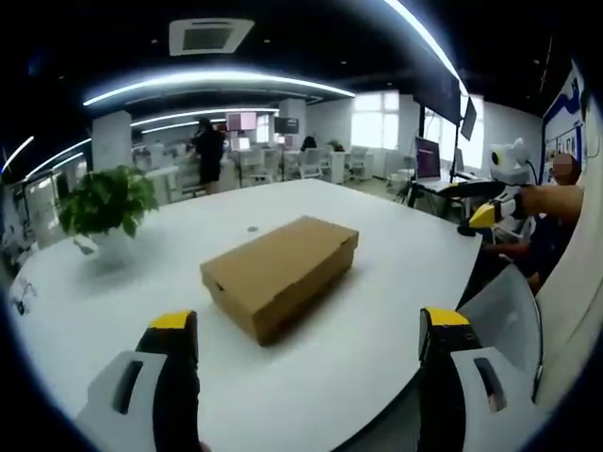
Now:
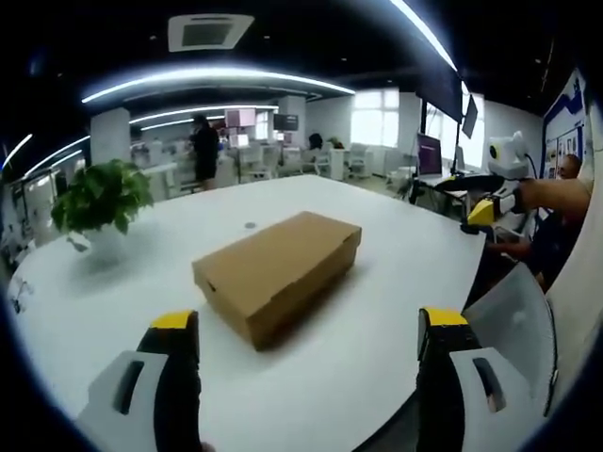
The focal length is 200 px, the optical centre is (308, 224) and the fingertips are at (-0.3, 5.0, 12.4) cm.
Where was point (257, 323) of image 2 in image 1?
[262, 321]
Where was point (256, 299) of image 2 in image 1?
[260, 298]
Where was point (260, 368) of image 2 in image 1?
[264, 363]
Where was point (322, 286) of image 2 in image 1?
[321, 287]
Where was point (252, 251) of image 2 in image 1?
[256, 254]
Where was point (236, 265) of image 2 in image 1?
[242, 266]
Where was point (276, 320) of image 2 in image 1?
[279, 318]
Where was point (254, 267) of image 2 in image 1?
[259, 269]
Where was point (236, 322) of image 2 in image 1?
[242, 319]
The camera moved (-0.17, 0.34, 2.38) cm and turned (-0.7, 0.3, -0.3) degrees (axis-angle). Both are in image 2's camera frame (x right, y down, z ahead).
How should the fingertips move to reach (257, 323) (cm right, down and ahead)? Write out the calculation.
Same point in image 1: (262, 321)
Lens distortion: too large to triangulate
Estimated depth ≈ 21.8 cm
Right of the camera ≈ -6.3 cm
Down from the camera ≈ 12.2 cm
From the fingertips = (right, down, depth) − fingertips = (-6.3, 12.2, 21.8) − (-0.3, 5.0, 12.4) = (-6.0, 7.2, 9.4) cm
If I closed now, would that point be between the fingertips? no
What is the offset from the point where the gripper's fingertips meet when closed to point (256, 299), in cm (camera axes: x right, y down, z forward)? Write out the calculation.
Same point in image 1: (260, 298)
Lens distortion: small
With the camera's turn undone = (260, 298) rotated by (0.7, -0.3, 0.3) degrees = (259, 295)
Disparity in y = 295 − 299 = -4 px, too small to triangulate
Estimated depth ≈ 22.5 cm
Right of the camera ≈ -6.4 cm
Down from the camera ≈ 9.2 cm
From the fingertips = (right, down, depth) − fingertips = (-6.4, 9.2, 22.5) − (-0.3, 5.0, 12.4) = (-6.1, 4.2, 10.1) cm
If I closed now, would that point be between the fingertips? no
